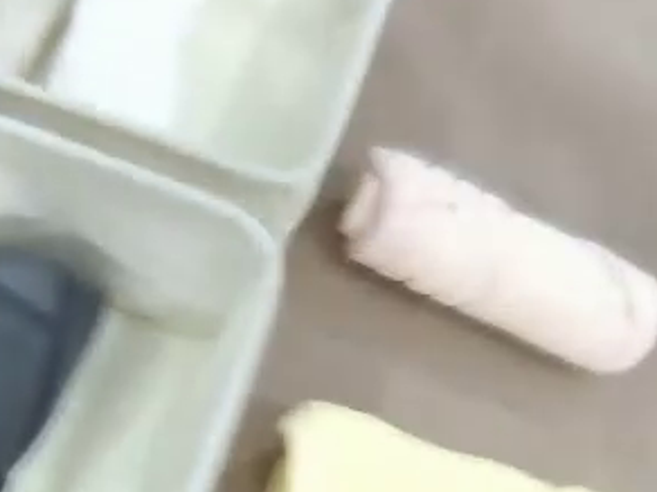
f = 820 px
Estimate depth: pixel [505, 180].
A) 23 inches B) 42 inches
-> A
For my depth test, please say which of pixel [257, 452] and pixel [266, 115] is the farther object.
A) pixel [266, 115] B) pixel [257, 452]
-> A
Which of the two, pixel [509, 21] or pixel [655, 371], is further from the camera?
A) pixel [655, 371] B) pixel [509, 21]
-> B
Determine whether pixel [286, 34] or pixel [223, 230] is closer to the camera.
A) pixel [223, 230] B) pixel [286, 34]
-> A
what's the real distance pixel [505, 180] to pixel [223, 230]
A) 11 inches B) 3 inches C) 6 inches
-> A
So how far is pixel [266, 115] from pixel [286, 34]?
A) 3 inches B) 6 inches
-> A
